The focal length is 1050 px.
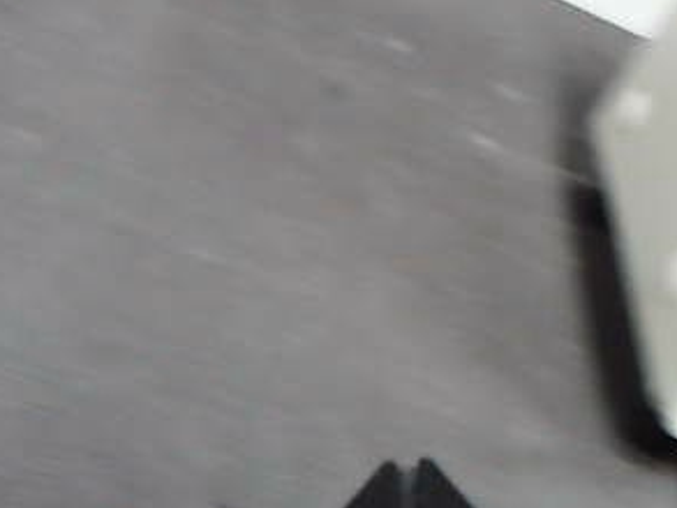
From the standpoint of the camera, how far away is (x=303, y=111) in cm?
43.7

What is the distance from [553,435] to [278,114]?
173mm

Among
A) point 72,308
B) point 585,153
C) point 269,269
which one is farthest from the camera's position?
point 585,153

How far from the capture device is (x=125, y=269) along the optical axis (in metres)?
0.318

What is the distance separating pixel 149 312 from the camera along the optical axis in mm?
306

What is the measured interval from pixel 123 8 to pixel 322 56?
93mm

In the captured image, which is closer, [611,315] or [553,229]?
[611,315]

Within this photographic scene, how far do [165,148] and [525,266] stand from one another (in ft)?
0.481

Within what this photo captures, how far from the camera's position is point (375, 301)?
1.166ft

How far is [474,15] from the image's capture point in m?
0.613

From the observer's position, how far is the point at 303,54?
1.576ft

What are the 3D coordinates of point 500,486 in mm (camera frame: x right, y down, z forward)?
(48, 69, 310)

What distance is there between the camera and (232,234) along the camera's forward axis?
0.352 m

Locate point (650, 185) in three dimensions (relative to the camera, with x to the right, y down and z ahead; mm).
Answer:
(117, -26, 388)

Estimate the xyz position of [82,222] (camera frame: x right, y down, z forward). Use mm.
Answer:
(-78, -10, 326)

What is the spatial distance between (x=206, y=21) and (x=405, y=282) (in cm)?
16.8

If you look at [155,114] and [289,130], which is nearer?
[155,114]

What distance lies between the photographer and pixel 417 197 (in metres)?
0.420

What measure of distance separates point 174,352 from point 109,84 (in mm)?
135

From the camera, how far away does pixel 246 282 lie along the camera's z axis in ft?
1.097

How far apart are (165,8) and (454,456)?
9.72 inches

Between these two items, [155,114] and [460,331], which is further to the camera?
[155,114]

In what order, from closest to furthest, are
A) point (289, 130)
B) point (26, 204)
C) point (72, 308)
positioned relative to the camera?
point (72, 308) < point (26, 204) < point (289, 130)
